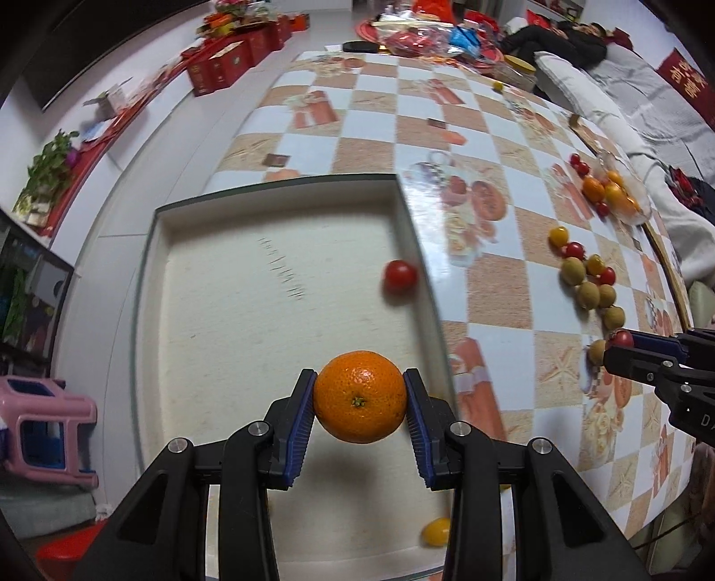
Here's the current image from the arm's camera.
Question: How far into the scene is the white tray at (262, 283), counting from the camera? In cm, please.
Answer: 19.8

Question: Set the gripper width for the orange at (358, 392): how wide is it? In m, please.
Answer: 0.036

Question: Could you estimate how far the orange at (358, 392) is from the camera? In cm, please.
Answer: 9.7

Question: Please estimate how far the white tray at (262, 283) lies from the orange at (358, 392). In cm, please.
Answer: 13.4

